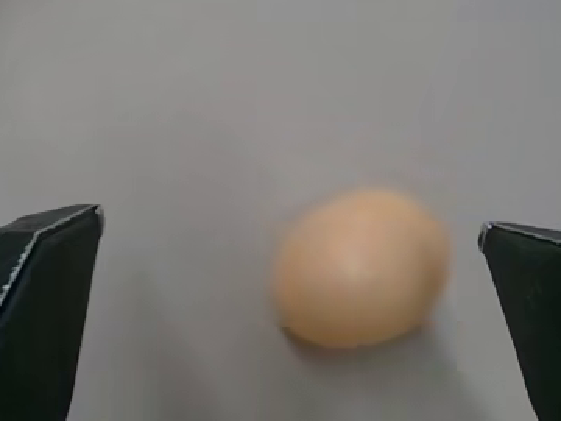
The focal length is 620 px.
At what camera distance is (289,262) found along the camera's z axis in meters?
0.143

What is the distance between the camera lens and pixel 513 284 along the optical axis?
0.313 feet

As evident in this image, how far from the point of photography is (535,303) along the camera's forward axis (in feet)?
0.291

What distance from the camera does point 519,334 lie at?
0.094m

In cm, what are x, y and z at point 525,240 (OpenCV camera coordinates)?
(3.5, 0.4, 9.1)

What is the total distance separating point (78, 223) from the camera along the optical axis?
0.282ft

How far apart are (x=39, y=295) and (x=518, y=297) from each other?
6.8 centimetres

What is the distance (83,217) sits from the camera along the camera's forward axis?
0.090m

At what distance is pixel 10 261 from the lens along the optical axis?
6.7cm

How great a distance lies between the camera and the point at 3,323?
0.061m

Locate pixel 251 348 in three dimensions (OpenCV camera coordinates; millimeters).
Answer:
(-7, 33, 149)

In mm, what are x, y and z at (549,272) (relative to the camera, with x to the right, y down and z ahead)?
(36, 8, 84)

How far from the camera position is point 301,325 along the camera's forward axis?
14.0 centimetres
